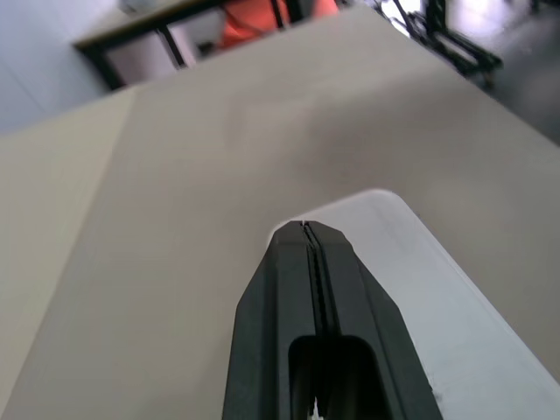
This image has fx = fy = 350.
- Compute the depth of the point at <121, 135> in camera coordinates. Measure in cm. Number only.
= 45.7
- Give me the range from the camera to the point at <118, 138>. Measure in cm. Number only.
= 45.0
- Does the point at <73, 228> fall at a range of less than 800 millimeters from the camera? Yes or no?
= yes
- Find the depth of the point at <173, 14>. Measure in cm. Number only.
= 107.5
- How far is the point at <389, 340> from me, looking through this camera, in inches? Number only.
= 2.4
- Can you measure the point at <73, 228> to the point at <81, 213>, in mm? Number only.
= 21
